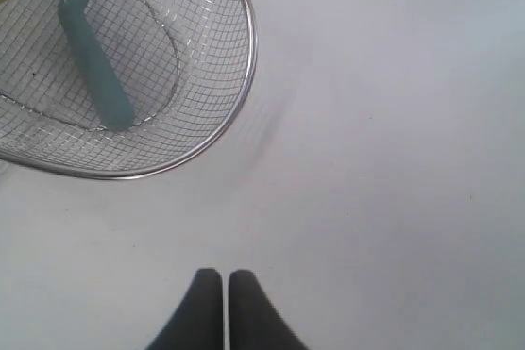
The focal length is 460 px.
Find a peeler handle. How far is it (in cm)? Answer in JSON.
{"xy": [108, 95], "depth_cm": 32.6}
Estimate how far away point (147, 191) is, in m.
0.356
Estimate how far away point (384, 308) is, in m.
0.384
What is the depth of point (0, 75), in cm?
34.1
